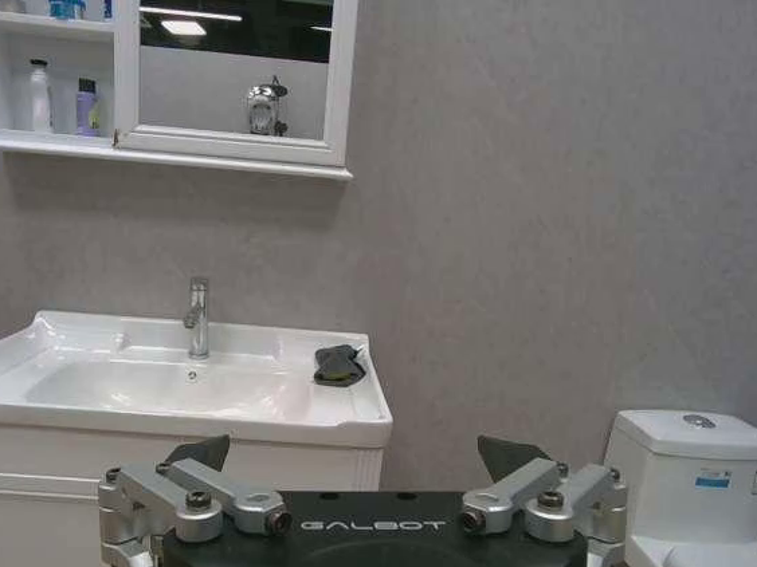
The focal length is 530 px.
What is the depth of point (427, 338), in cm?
133.1
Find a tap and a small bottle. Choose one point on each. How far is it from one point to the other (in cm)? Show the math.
Tap: at (196, 315), depth ≈ 116.6 cm
Small bottle: at (42, 94), depth ≈ 110.5 cm
Difference in the image plane ≈ 56.2 cm
Depth difference = 116.6 − 110.5 = 6.1 cm
Total distance = √(difference in the image plane² + depth difference²) = √(56.2² + 6.1²) = 56.5 cm
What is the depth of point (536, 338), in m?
1.32
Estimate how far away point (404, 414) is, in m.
1.38
